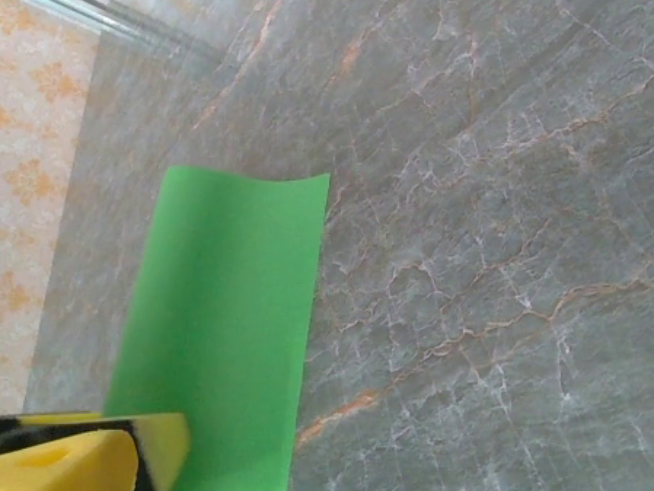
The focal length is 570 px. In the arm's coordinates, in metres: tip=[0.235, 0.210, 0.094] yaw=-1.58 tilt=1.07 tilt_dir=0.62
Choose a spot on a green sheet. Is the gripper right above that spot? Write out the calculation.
Green sheet: at (214, 344)
Going straight down, the gripper lands at: (639, 454)
Offset right in the image ≈ -0.192 m
Offset up in the image ≈ 0.048 m
Image right, in the arm's axes = (cos(yaw), sin(yaw)) = (cos(-1.58), sin(-1.58)) = (-0.009, -1.000)
Image up, in the arm's axes = (-sin(yaw), cos(yaw)) = (1.000, -0.009)
Move = offset right × image right + offset up × image up = -0.192 × (-0.009, -1.000) + 0.048 × (1.000, -0.009) = (0.050, 0.192) m
Target = tip + move = (0.235, 0.210) + (0.050, 0.192) = (0.285, 0.402) m
Distance to move = √(0.050² + 0.192²) = 0.198 m
Lined up (within 0.02 m)? 0.198 ≥ 0.02, so no
